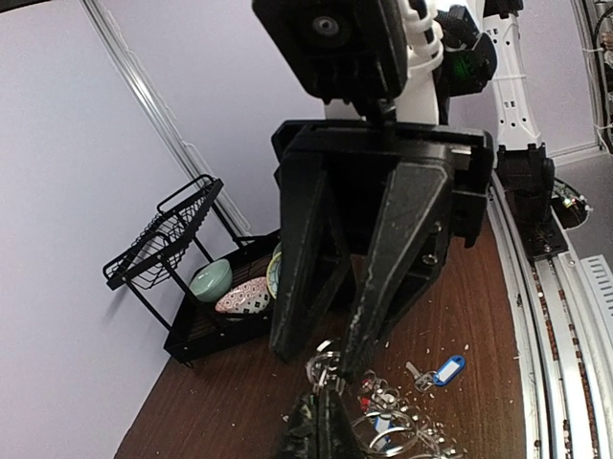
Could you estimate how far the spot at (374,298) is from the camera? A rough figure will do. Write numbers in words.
ten centimetres
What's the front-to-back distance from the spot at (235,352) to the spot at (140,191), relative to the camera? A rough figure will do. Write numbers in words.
fourteen centimetres
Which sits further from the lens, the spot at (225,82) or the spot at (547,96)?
the spot at (225,82)
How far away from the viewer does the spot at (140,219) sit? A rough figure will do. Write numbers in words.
seventy centimetres
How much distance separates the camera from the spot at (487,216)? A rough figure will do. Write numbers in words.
fifty-four centimetres
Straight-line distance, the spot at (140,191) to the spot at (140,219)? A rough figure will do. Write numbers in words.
seven centimetres
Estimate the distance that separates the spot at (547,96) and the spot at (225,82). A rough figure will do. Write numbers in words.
seventy-three centimetres
